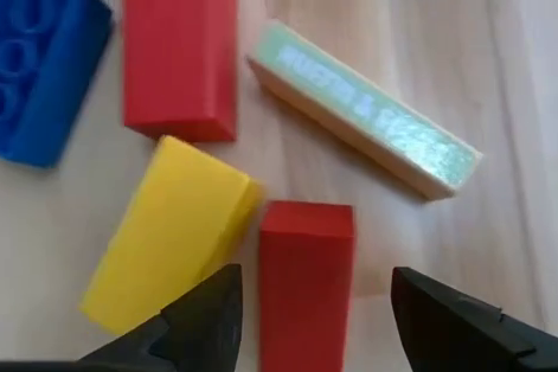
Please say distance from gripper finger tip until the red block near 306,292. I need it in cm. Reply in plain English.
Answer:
Measured from the fingertips, the red block near 306,292 is 1.4 centimeters away.
